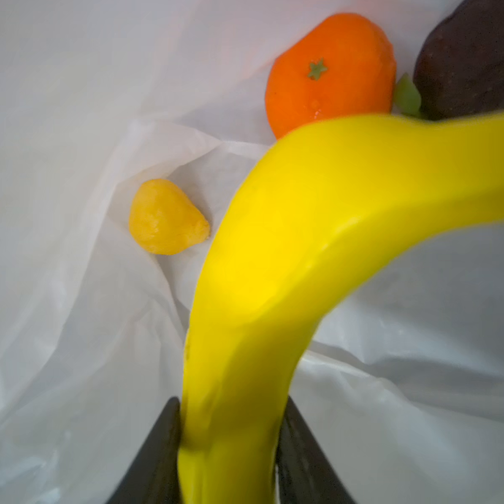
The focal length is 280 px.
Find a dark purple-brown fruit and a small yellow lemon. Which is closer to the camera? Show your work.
Dark purple-brown fruit: at (502, 54), depth ≈ 11.9 cm
Small yellow lemon: at (166, 216), depth ≈ 20.1 cm
Compare the depths: 11.9 < 20.1
Answer: dark purple-brown fruit
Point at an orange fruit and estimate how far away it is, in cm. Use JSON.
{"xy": [330, 71], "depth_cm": 14.5}
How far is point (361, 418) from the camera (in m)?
0.172
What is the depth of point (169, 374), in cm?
24.0
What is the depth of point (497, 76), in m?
0.120
